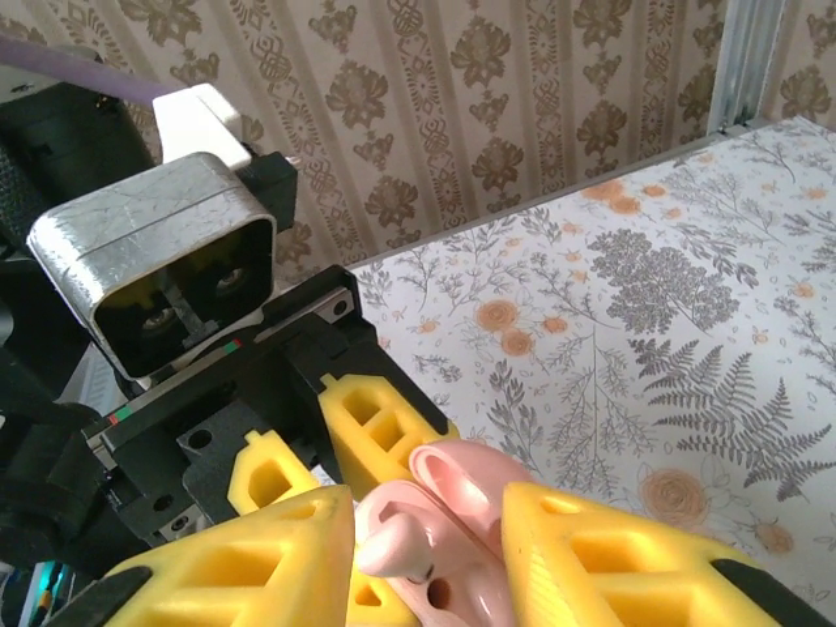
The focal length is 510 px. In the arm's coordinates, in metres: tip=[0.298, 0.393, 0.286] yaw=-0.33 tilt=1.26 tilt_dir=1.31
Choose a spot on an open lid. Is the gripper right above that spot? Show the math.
Open lid: pixel (470, 470)
Where the gripper would land: (462, 582)
Error right in the image ~ 0.006 m
Error up in the image ~ 0.018 m
Image right, in the arm's axes = (cos(yaw), sin(yaw)) = (cos(-0.33), sin(-0.33)) = (0.946, -0.324)
Image up, in the arm's axes = (-sin(yaw), cos(yaw)) = (0.324, 0.946)
Move = error right * image right + error up * image up = 0.006 * (0.946, -0.324) + 0.018 * (0.324, 0.946) = (0.012, 0.015) m
Goal = tip + move = (0.298, 0.393) + (0.012, 0.015) = (0.310, 0.408) m
Length of the move = sqrt(0.012**2 + 0.015**2) = 0.019 m
Lined up (within 0.02 m)? 0.019 < 0.02, so yes
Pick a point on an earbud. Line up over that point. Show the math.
Earbud: pixel (404, 537)
Where the gripper would land: (462, 582)
Error right in the image ~ -0.011 m
Error up in the image ~ 0.005 m
Image right, in the arm's axes = (cos(yaw), sin(yaw)) = (cos(-0.33), sin(-0.33)) = (0.946, -0.324)
Image up, in the arm's axes = (-sin(yaw), cos(yaw)) = (0.324, 0.946)
Move = error right * image right + error up * image up = -0.011 * (0.946, -0.324) + 0.005 * (0.324, 0.946) = (-0.009, 0.008) m
Goal = tip + move = (0.298, 0.393) + (-0.009, 0.008) = (0.289, 0.401) m
Length of the move = sqrt((-0.009)**2 + 0.008**2) = 0.012 m
Lined up before the move (within 0.02 m)? 0.012 < 0.02, so yes
